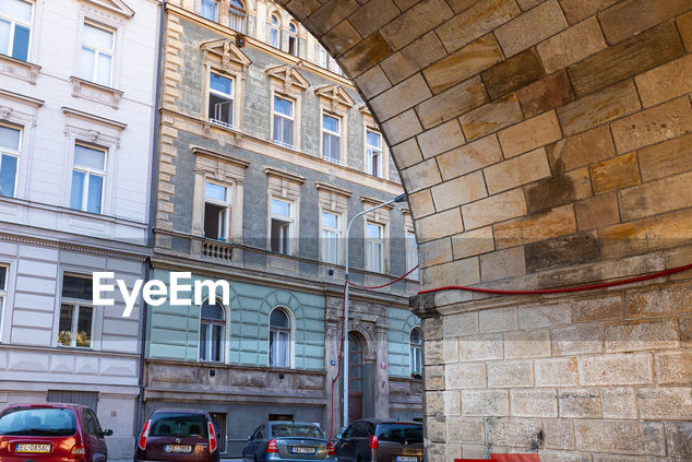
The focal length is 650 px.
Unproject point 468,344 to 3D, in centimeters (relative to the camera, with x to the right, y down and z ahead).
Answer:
(151, 146, 840)

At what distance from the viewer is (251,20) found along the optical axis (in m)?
22.2

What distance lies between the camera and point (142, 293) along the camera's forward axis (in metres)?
17.1

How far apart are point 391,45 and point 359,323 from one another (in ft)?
49.4

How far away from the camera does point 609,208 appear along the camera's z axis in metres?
7.39

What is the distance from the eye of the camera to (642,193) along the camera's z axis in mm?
7145

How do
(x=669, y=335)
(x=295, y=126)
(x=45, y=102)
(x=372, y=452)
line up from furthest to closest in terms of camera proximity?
(x=295, y=126) → (x=45, y=102) → (x=372, y=452) → (x=669, y=335)

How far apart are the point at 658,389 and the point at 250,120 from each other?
650 inches

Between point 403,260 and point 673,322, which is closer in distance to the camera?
point 673,322

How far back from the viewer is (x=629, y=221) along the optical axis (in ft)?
23.7

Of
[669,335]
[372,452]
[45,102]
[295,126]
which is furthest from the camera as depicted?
[295,126]

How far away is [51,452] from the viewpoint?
9091 millimetres

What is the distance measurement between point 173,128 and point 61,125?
333 cm

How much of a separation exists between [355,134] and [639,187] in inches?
691

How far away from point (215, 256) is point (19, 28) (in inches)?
316

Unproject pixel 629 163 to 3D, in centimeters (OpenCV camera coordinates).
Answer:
(285, -66, 719)

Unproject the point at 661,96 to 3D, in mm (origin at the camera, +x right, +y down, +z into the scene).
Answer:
(3010, -1264, 6894)

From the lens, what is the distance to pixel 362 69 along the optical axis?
8.33m

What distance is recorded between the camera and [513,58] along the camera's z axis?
743cm

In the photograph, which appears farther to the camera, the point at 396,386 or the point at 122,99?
the point at 396,386

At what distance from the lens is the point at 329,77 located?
78.5 ft

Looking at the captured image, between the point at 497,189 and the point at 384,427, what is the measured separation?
21.8 ft

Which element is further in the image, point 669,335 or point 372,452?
point 372,452
